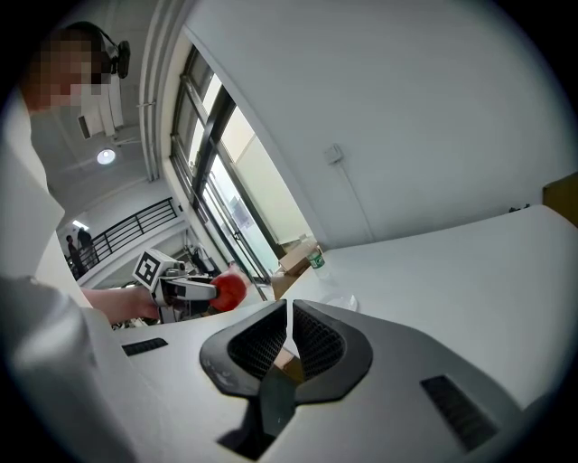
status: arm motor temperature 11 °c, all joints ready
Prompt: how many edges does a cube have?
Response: twelve edges

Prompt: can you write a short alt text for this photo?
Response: a tilted wide-angle view from a gripper over a white table, with a person at the left and tall windows behind.

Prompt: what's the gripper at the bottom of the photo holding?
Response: nothing that i can see

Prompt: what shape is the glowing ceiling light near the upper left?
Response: it looks round.

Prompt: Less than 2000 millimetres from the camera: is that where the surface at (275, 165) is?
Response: Yes.

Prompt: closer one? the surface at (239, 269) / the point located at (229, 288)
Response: point located at (229, 288)

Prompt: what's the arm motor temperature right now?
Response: the arm motor temperature is 11 °c.

